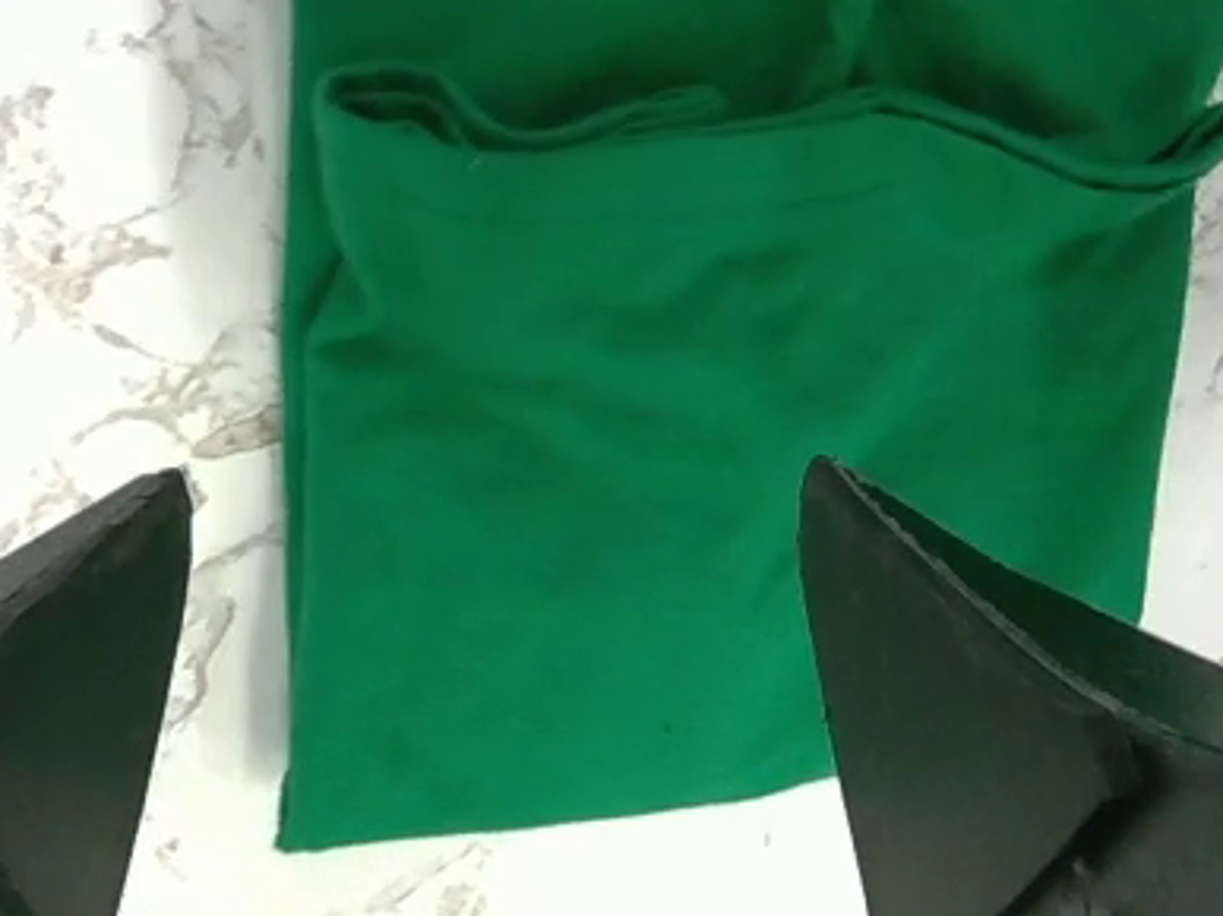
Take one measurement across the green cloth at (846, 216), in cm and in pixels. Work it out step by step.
Physical size ≈ 18.5 cm
Opposite edges: (289, 210), (1190, 220)
Size in pixels = sqrt((1190 - 289)^2 + (220 - 210)^2) = 901 px
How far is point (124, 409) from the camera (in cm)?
23.9
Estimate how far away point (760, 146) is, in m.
0.213
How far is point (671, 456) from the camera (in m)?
0.238
